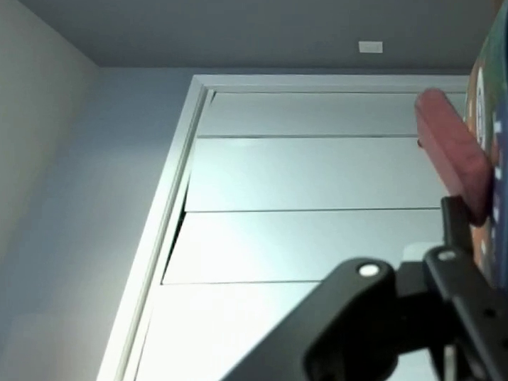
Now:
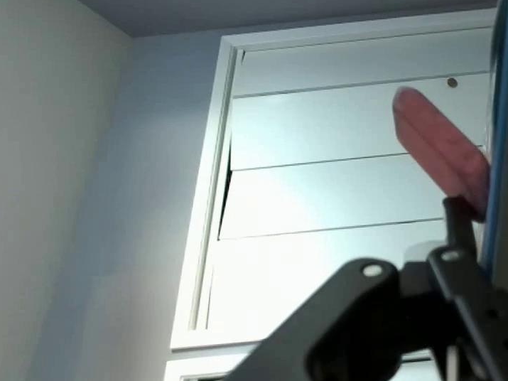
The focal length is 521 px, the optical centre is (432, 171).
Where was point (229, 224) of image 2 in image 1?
[174, 269]
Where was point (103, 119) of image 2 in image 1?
[54, 147]
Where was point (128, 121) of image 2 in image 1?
[81, 151]
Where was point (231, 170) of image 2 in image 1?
[185, 212]
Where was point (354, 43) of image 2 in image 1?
[328, 95]
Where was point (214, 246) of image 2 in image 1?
[155, 291]
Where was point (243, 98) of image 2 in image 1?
[207, 139]
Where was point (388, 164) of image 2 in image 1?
[345, 218]
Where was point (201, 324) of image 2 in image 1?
[129, 376]
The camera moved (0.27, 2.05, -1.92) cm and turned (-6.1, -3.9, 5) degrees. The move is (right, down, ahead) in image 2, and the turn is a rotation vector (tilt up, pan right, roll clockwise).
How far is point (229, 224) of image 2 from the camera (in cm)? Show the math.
Same point in image 1: (174, 269)
Lens distortion: small
With the camera's turn undone = (174, 269) rotated by (6.1, 3.9, -5) degrees = (227, 230)
Shift in y = 230 - 224 = 6 px, too small to triangulate
Depth by eye ~ 234.9 cm
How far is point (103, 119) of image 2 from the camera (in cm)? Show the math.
Same point in image 1: (54, 147)
Lens distortion: small
With the camera's turn undone = (54, 147) rotated by (6.1, 3.9, -5) degrees = (100, 124)
Shift in y = 124 - 119 = 5 px, too small to triangulate
Depth by eye ~ 261.3 cm
